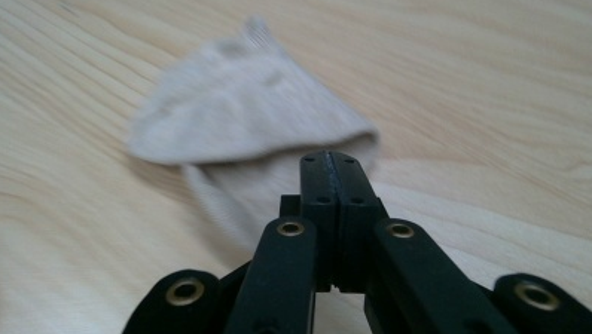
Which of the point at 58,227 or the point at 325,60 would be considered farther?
the point at 325,60

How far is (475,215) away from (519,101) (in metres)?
0.076

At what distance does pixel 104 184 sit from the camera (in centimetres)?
13.7

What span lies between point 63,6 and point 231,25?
10.6 cm

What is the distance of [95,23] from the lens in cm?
19.1

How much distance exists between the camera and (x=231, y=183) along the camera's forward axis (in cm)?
12.8

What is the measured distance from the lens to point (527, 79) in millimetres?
173

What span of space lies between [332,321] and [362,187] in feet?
0.188

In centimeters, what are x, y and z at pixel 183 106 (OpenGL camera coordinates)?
(-4.8, 2.6, -13.9)

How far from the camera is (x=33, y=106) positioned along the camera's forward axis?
0.159 meters

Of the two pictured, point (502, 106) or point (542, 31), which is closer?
point (502, 106)

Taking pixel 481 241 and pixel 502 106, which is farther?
pixel 502 106

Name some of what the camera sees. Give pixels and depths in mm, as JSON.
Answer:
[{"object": "smaller bunched sock", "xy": [246, 107], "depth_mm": 135}]

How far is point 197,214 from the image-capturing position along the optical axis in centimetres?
13.1

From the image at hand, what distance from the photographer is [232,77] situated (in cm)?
14.4

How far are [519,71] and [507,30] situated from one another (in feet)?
0.118

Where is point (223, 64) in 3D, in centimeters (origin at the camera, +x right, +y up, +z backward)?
(-3.3, 4.7, -14.8)

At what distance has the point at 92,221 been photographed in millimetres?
129
